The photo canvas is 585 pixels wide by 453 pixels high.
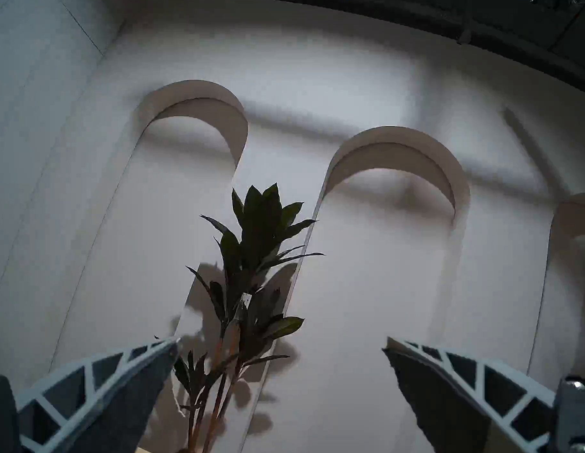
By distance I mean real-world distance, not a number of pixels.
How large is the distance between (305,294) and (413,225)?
2.471ft

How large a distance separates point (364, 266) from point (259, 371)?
0.812 meters

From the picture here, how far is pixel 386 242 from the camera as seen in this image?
1801mm

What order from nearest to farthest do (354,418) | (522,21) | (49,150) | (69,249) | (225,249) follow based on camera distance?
(225,249) < (354,418) < (69,249) < (49,150) < (522,21)

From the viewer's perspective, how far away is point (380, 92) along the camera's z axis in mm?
1855

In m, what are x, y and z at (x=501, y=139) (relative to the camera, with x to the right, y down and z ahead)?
(1.232, -0.523, 1.744)

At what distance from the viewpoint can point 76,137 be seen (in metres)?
1.866

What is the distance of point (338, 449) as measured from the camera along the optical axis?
1.492m

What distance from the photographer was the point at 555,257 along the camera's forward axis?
5.663ft

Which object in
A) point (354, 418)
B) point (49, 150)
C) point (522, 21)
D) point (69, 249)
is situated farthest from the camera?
point (522, 21)

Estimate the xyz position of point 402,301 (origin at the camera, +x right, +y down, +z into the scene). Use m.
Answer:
(0.620, 0.415, 1.699)

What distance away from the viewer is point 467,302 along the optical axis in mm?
1499

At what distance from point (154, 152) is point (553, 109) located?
103.58 inches

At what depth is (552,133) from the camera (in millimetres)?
1750

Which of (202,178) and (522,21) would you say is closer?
(202,178)

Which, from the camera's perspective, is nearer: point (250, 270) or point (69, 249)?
point (250, 270)

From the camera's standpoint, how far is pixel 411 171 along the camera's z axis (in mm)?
1918

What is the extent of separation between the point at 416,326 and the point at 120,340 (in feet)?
5.560

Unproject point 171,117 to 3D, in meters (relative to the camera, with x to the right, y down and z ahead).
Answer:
(-0.814, -0.744, 2.093)

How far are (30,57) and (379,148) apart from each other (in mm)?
2098

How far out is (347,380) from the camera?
1596 millimetres

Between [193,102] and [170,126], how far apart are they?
22.9cm

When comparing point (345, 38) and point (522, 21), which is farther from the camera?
point (522, 21)
